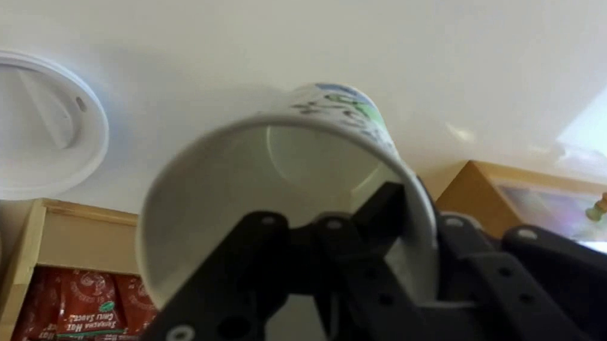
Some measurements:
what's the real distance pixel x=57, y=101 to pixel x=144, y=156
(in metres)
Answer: 0.066
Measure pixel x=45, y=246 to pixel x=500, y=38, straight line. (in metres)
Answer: 0.329
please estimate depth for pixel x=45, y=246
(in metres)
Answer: 0.266
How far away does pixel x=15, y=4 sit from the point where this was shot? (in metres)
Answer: 0.206
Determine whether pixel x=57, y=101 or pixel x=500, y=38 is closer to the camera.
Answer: pixel x=57, y=101
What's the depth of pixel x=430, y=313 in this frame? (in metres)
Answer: 0.088
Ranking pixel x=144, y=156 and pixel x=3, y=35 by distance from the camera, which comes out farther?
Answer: pixel x=144, y=156
